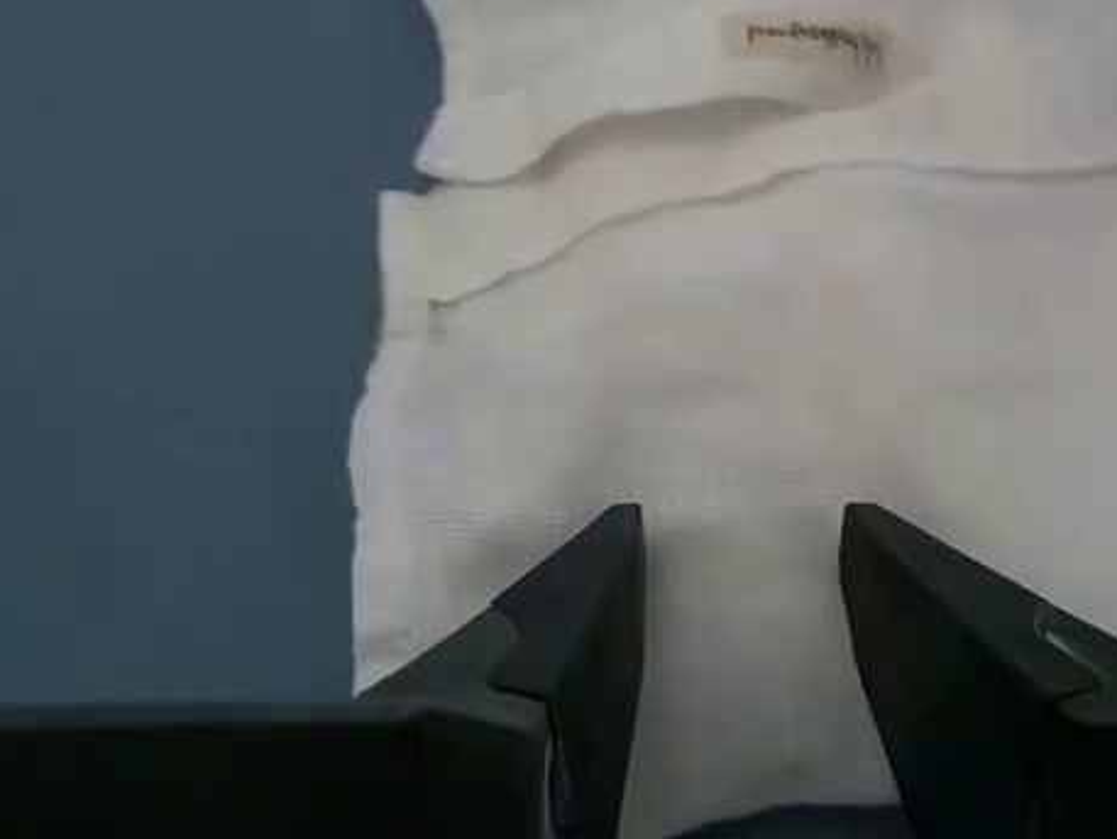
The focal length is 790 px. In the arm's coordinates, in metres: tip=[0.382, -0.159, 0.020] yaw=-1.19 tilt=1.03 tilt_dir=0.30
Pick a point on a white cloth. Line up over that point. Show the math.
White cloth: at (1008, 299)
Going straight down, the gripper lands at: (726, 585)
Error right in the picture ≈ 0.047 m
Error up in the picture ≈ 0.045 m
Picture right, in the arm's axes = (cos(yaw), sin(yaw)) = (cos(-1.19), sin(-1.19)) = (0.372, -0.928)
Picture up, in the arm's axes = (-sin(yaw), cos(yaw)) = (0.928, 0.372)
Move = error right × picture right + error up × picture up = 0.047 × (0.372, -0.928) + 0.045 × (0.928, 0.372) = (0.059, -0.027) m
New position = tip + move = (0.382, -0.159) + (0.059, -0.027) = (0.441, -0.186) m
Distance to move = √(0.059² + (-0.027)²) = 0.065 m
Already lined up (within 0.02 m)? 0.065 ≥ 0.02, so no
